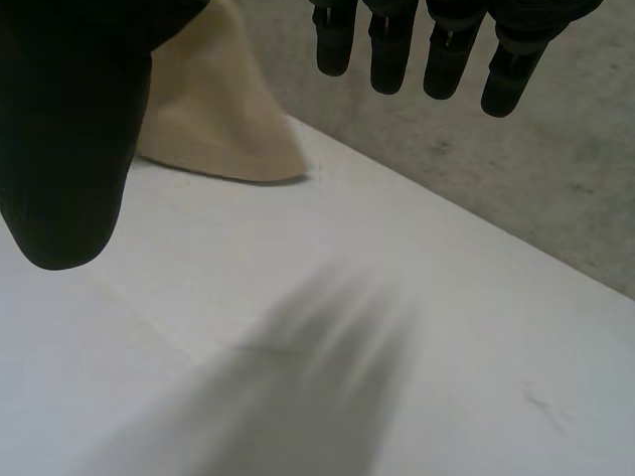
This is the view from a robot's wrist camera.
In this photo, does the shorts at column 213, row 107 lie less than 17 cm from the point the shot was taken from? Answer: no
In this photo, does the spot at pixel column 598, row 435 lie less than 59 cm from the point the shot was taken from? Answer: yes
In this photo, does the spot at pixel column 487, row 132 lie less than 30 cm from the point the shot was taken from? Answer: no
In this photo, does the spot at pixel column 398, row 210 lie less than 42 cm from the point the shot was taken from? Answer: no
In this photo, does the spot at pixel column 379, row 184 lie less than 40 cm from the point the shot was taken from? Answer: no
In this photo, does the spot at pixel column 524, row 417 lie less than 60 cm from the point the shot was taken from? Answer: yes
